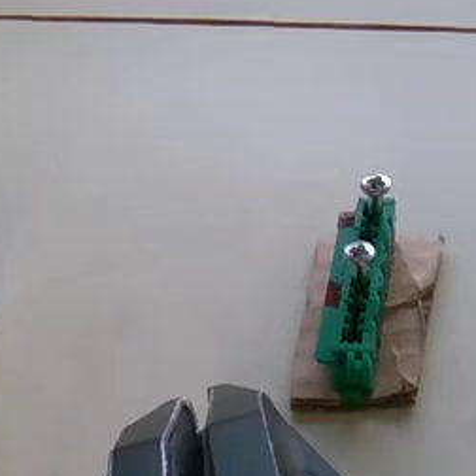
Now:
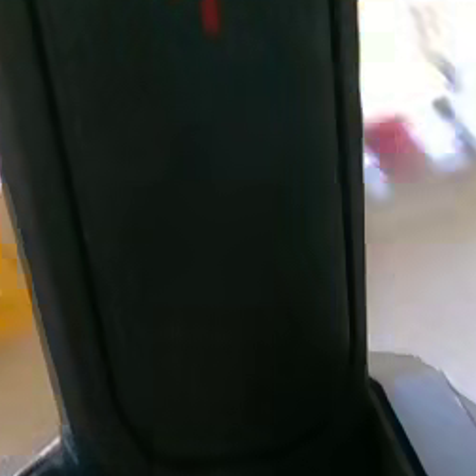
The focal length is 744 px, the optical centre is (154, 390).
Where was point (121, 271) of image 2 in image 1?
moved
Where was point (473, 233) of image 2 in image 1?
out of view
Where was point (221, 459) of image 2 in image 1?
moved
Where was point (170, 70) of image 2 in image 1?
moved
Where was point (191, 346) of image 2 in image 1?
moved
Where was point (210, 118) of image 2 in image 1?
moved
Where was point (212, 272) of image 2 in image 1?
moved
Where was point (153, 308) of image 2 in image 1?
moved
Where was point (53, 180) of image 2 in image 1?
moved
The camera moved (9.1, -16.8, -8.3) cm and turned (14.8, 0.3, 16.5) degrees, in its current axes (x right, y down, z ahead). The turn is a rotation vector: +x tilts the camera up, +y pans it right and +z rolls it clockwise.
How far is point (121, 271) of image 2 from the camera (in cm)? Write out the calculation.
In image 1: it moved, so can't triangulate
Estimated depth ≈ 6.2 cm
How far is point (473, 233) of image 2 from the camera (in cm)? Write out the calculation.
In image 1: out of view, so can't triangulate
Estimated depth ≈ 37.7 cm
